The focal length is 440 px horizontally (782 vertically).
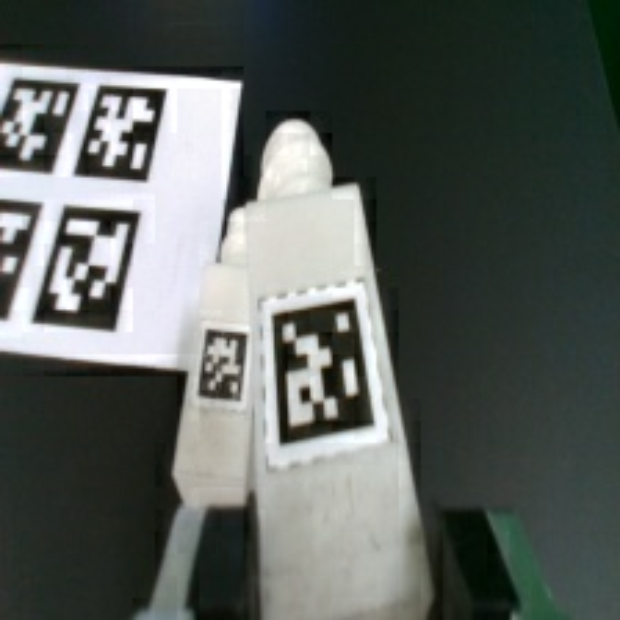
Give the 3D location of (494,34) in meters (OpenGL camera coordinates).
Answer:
(0.131, 0.111, -0.320)

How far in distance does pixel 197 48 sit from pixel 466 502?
0.803ft

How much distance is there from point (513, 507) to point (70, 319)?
0.237 metres

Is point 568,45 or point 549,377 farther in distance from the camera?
point 568,45

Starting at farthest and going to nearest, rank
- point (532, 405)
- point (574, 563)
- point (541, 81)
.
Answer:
point (541, 81) > point (532, 405) > point (574, 563)

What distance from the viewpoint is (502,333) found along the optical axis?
239mm

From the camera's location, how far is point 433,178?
0.902ft

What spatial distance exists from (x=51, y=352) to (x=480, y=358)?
0.754ft

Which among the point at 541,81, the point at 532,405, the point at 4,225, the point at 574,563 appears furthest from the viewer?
the point at 541,81

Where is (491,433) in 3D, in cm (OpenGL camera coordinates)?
(8.9, -3.6, -22.1)

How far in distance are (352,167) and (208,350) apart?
122mm

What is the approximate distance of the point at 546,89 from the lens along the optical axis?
0.301 m

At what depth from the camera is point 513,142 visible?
0.936ft

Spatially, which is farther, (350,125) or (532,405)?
(350,125)

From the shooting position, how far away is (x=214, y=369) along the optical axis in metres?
0.198

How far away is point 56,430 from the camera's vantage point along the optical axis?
0.729 ft

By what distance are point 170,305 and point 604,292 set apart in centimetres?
24.5

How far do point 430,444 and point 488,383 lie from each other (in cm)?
3.8

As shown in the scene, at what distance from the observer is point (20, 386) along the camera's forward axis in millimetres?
230

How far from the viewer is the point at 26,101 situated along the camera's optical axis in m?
0.297

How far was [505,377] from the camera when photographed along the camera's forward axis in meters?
0.231

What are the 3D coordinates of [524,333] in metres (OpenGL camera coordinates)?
(0.114, -0.009, -0.239)

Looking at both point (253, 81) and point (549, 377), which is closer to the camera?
point (549, 377)
